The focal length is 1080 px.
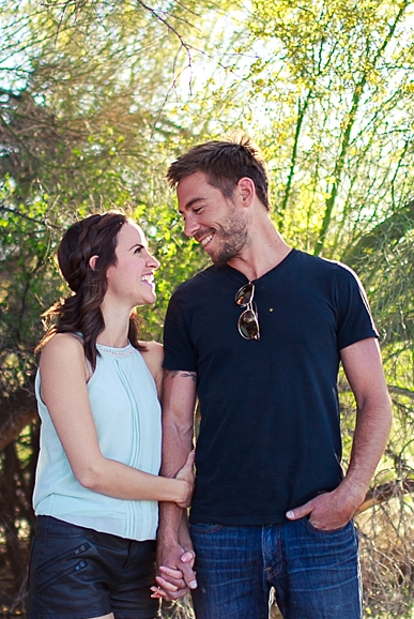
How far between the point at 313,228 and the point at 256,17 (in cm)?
96

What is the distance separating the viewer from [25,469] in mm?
5999

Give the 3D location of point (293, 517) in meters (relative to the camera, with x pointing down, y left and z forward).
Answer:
(0.51, -0.21, 2.65)

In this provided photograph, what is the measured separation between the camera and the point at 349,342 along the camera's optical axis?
8.98 ft

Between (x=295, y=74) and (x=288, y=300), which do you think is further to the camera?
(x=295, y=74)

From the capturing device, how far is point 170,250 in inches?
176

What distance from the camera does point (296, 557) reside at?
2.68 metres

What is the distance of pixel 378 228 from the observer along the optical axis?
4.62 metres

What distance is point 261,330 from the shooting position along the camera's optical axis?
8.95ft

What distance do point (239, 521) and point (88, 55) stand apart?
3272 mm

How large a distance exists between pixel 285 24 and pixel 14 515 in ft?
10.3

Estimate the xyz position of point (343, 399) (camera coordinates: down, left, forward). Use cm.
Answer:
(39, -59, 468)

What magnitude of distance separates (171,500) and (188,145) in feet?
8.91

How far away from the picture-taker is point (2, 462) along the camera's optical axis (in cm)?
606

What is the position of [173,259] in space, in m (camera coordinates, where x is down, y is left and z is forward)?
(-0.21, 0.14, 4.61)

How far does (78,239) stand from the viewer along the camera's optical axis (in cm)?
279

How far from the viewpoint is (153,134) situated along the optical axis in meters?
5.35

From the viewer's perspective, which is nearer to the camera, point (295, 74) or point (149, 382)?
point (149, 382)

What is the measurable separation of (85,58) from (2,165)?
672mm

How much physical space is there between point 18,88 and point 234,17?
3.56ft

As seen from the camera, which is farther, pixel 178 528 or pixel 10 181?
pixel 10 181
